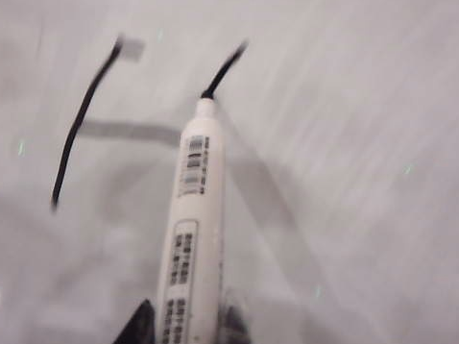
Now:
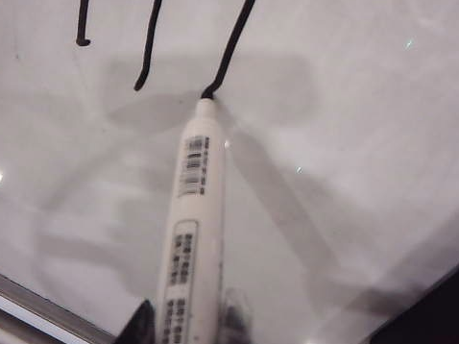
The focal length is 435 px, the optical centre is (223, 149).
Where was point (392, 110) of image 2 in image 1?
[443, 302]
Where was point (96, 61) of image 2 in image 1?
hidden
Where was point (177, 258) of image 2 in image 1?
on the gripper
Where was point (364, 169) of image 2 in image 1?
out of view
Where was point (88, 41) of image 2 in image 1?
hidden
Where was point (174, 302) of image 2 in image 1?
on the gripper
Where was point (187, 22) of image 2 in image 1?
[257, 232]
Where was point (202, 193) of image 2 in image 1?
moved
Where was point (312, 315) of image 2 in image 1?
out of view
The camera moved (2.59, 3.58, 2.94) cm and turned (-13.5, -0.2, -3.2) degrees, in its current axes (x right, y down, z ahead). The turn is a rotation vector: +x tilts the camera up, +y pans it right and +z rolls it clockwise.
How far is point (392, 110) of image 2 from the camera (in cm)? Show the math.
In image 1: (443, 302)
Lens distortion: small
Without the rotation = (443, 302) rotated by (13.5, 0.2, 3.2) degrees = (427, 205)
Parallax in y = 205 - 110 = 95 px
Pixels from centre = 205 - 149 = 56 px
Depth = (focal length * move down - pixels from centre * move ahead) / parallax = (435 * 3.58 - 56 * 2.94) / 95 = (1557.3 - 164.64) / 95 = 1392.66 / 95 = 14.7 cm
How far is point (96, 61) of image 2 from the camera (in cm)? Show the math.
In image 1: hidden, so can't triangulate
Depth by eye ~ 16.7 cm
